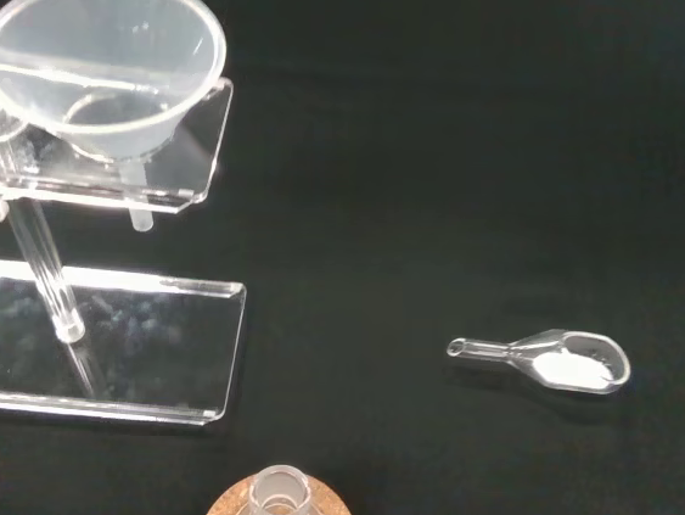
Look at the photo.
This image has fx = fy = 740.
(1) Along the viewing direction, how far away is the funnel seen at <99, 60>?
Solution: Looks like 12 inches.
(2) Are the camera and pixel <22, 192> separated by more than 8 inches?
Solution: Yes.
(3) What's the depth of pixel <551, 376> in this frame?
Solution: 18 inches or so.
(4) camera to pixel <302, 0> distance pls
Solution: I'd say 27 inches.
